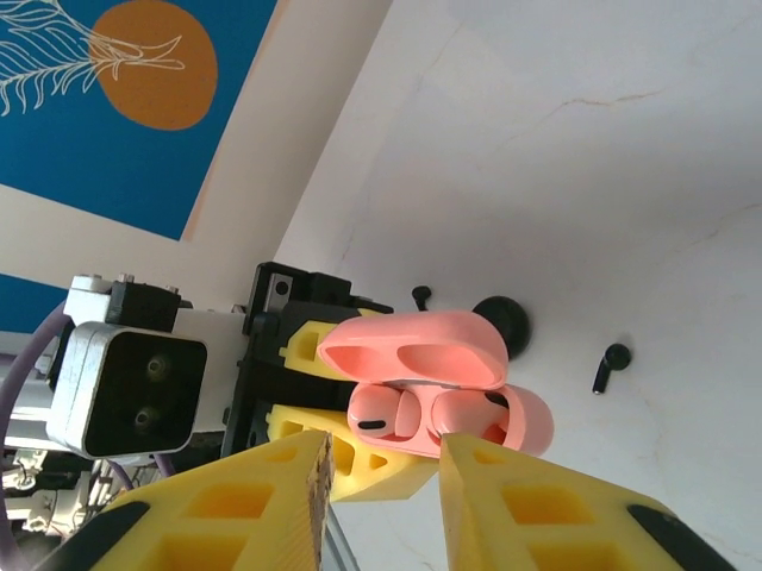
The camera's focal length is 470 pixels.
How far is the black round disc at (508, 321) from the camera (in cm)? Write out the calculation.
Physical span: about 4.2 cm
Endpoints: (489, 298), (527, 345)
Span in pixels = sqrt((527 - 489)^2 + (345 - 298)^2) = 60 px
Distance = focal length * physical span / span in pixels = 470 * 4.2 / 60 = 32.9 cm
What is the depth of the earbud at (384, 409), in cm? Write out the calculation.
Physical span: about 1.5 cm
Endpoints: (384, 386), (384, 437)
Span in pixels = 437 - 386 = 51 px
Distance = focal length * physical span / span in pixels = 470 * 1.5 / 51 = 13.8 cm
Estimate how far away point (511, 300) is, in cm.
32.6
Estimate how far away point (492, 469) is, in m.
0.073
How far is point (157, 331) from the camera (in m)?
0.173
